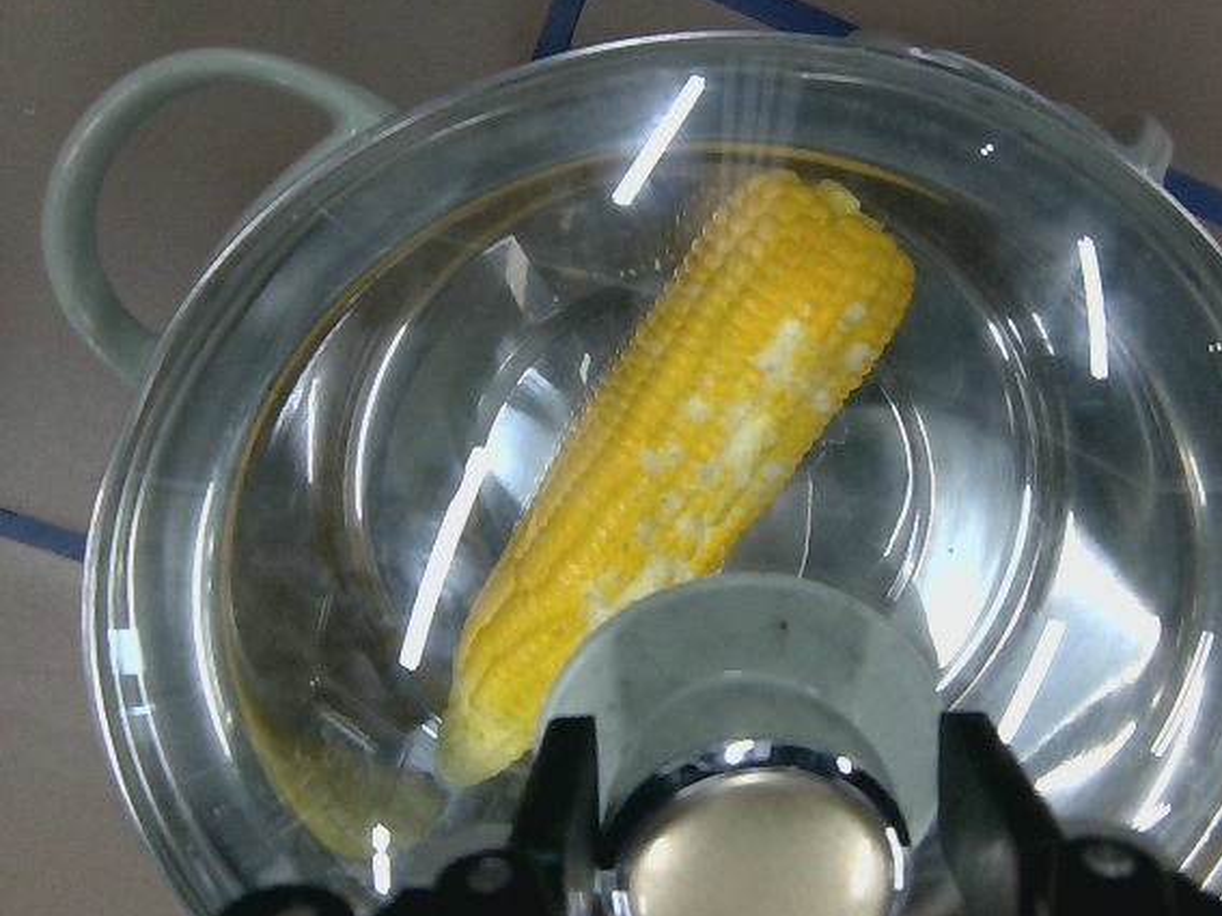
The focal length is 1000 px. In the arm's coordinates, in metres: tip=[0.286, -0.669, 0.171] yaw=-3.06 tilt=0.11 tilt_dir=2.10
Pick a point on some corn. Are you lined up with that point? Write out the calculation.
Corn: at (783, 302)
Where the gripper would land: (767, 766)
Offset right in the image ≈ 0.012 m
Offset up in the image ≈ 0.065 m
Image right, in the arm's axes = (cos(yaw), sin(yaw)) = (cos(-3.06), sin(-3.06)) = (-0.997, -0.082)
Image up, in the arm's axes = (-sin(yaw), cos(yaw)) = (0.082, -0.997)
Move = offset right · image right + offset up · image up = 0.012 · (-0.997, -0.082) + 0.065 · (0.082, -0.997) = (-0.007, -0.066) m
Goal = tip + move = (0.286, -0.669) + (-0.007, -0.066) = (0.279, -0.735) m
Distance to move = √((-0.007)² + (-0.066)²) = 0.066 m
Lined up (within 0.02 m)? 0.066 ≥ 0.02, so no
